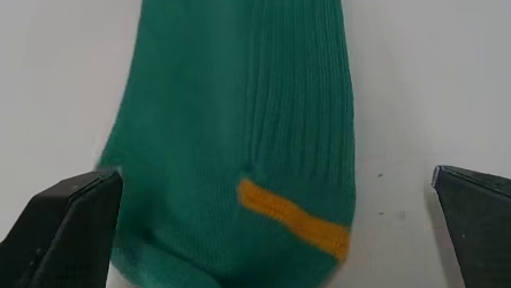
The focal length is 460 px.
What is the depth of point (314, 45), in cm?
12.5
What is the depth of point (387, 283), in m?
0.099
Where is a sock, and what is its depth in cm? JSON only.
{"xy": [230, 143], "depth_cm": 11.2}
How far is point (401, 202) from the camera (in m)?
0.107
